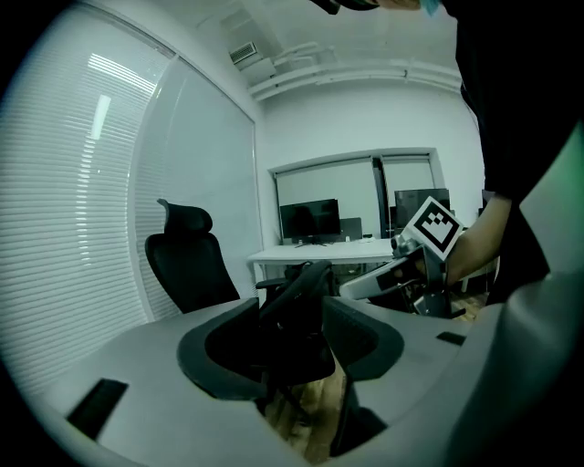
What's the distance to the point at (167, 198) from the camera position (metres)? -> 0.617 m
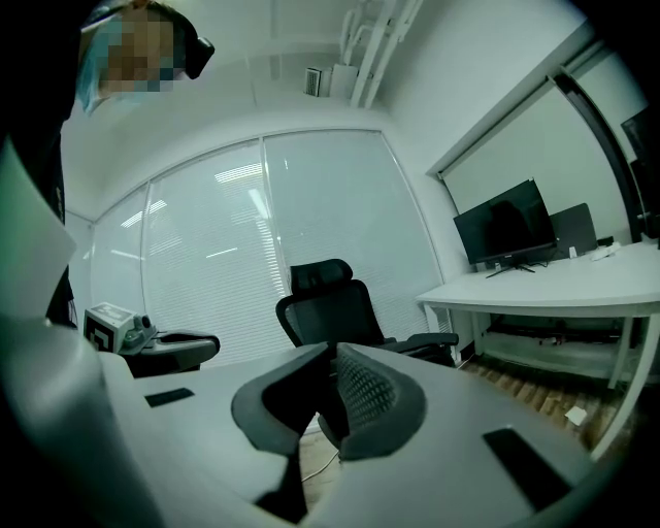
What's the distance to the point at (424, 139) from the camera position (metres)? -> 1.194 m
